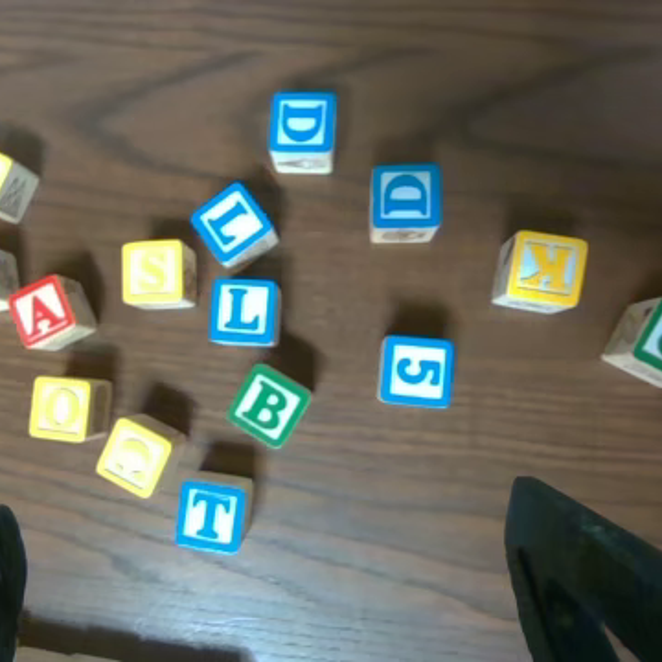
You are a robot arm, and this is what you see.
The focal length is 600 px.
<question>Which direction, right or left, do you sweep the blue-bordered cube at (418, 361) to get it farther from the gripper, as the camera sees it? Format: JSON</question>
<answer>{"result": "right"}</answer>
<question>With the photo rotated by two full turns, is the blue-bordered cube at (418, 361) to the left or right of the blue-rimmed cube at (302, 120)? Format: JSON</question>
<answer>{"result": "right"}</answer>
